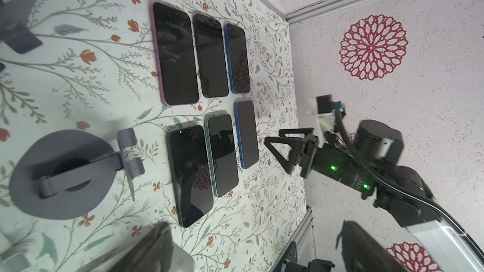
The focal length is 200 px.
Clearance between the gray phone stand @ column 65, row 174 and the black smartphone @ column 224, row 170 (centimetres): 13.5
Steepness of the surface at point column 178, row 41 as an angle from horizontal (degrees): 2
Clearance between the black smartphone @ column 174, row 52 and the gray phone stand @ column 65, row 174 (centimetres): 7.0
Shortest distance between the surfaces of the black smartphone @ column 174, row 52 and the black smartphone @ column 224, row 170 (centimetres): 4.6
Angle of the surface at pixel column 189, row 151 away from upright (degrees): 89
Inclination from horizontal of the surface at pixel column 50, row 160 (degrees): 1
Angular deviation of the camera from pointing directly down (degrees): 54
